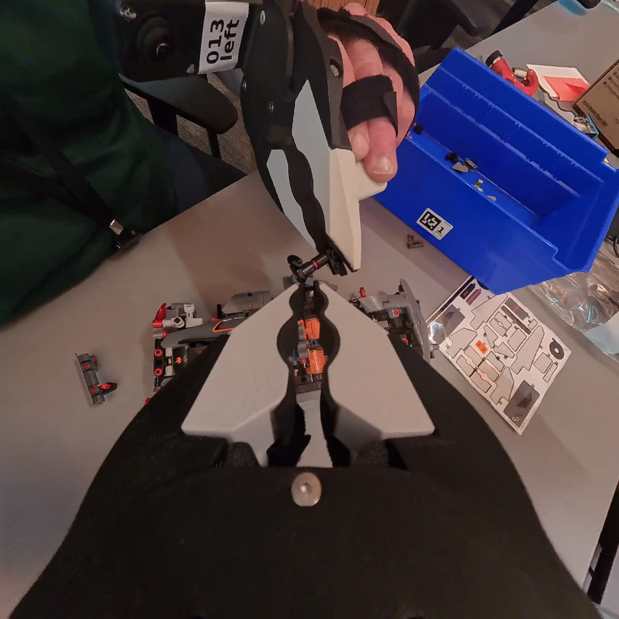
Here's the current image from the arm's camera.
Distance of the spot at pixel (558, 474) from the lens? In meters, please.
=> 0.289 metres.
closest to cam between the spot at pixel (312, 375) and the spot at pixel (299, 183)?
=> The spot at pixel (299, 183).
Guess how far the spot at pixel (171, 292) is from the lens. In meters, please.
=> 0.285 metres.
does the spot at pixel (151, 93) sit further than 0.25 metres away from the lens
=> Yes.
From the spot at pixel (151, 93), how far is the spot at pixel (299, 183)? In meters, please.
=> 0.485 metres.
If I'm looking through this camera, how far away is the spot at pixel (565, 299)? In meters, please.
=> 0.343 metres.
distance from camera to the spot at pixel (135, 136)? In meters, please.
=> 0.277 metres.
